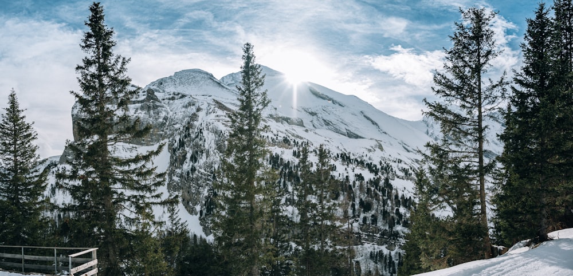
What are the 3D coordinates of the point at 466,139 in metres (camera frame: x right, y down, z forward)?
(9.15, 0.07, 16.00)

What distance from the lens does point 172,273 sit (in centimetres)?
2662

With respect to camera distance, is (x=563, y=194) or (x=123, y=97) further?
(x=123, y=97)

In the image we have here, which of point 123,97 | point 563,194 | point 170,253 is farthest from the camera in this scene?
point 170,253

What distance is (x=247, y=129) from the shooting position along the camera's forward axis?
2205 centimetres

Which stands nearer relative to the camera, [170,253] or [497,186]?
[497,186]

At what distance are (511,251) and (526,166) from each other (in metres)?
3.98

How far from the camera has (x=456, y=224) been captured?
1568cm

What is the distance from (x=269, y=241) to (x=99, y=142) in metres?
12.5

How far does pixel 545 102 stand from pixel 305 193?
69.6 ft

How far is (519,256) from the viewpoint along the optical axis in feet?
37.2

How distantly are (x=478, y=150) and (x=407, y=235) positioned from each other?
18.1 metres

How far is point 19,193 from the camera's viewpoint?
934 inches

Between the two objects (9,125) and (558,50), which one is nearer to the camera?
(558,50)

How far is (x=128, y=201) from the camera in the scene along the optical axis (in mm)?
17234

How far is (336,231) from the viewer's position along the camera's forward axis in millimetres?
31125

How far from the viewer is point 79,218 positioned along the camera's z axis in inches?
634

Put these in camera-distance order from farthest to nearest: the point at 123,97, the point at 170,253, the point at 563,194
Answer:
the point at 170,253 → the point at 123,97 → the point at 563,194

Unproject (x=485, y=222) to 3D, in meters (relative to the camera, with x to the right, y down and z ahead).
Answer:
(9.60, 4.09, 15.19)

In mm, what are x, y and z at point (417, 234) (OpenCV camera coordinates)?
(10658, 7860, 25578)

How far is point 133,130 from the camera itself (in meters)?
17.1

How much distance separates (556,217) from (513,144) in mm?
5290

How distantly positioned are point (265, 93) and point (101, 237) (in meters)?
13.4
